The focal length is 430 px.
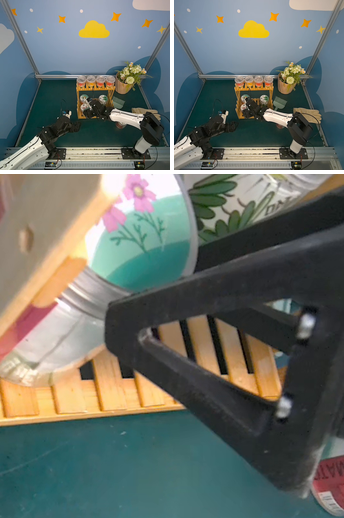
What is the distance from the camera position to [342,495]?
1.274 ft

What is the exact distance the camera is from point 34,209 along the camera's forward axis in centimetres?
9.9

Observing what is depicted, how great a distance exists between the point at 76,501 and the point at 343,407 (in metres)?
0.15

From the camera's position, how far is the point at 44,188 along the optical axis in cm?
9.6

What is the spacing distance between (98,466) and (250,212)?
18.4 centimetres

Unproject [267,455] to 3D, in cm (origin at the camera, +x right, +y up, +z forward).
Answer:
(2.9, -3.4, 15.1)

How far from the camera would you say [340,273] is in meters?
0.14

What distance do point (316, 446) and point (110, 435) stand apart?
150 millimetres

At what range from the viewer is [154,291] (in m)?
0.15

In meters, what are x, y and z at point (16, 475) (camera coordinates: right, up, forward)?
(-0.082, -0.064, 0.216)

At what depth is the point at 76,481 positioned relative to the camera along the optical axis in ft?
0.79

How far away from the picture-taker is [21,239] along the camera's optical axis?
0.10 m

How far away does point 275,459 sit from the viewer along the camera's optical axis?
0.15 m

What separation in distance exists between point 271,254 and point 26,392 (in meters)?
0.13

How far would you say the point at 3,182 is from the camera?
123 mm

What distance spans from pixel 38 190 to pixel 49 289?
2.1 centimetres

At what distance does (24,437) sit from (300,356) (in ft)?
0.49

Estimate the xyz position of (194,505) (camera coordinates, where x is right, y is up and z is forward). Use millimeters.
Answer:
(15, -102, 300)
